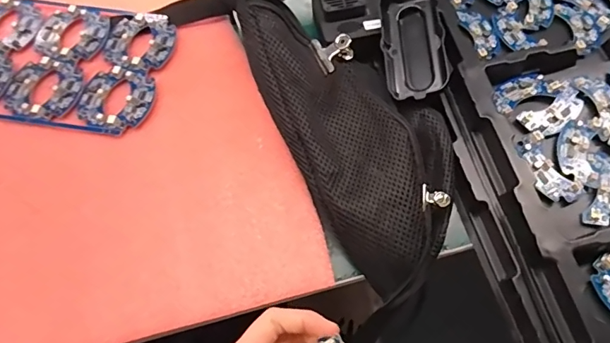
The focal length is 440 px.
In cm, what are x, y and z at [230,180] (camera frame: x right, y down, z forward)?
(-6.3, 0.8, 38.5)

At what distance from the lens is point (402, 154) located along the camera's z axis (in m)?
0.35

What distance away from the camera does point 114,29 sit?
0.46 metres

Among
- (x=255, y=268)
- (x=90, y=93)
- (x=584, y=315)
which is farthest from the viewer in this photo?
(x=90, y=93)

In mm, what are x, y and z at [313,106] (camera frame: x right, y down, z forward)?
(8, -54, 367)

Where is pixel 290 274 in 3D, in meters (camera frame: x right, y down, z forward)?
(-0.011, 0.081, 0.352)

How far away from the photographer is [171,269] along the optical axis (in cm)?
35.6

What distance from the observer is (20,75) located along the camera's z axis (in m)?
0.43

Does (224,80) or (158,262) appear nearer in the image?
(158,262)

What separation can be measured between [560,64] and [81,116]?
44.0cm

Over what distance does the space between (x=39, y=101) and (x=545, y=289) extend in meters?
0.46

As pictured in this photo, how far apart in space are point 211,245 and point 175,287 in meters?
0.04

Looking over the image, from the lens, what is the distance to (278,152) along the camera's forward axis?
39.2 centimetres

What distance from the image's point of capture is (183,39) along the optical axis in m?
0.45

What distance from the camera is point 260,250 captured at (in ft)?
1.17

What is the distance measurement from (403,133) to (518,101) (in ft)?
0.38

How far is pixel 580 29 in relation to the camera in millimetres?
405

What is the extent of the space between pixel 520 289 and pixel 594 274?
0.180ft

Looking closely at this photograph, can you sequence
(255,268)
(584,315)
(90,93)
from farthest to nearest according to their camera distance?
(90,93), (255,268), (584,315)

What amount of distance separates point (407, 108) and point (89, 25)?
327 mm

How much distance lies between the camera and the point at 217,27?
0.46 m

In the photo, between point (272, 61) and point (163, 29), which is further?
point (163, 29)

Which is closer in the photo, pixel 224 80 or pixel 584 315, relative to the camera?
pixel 584 315
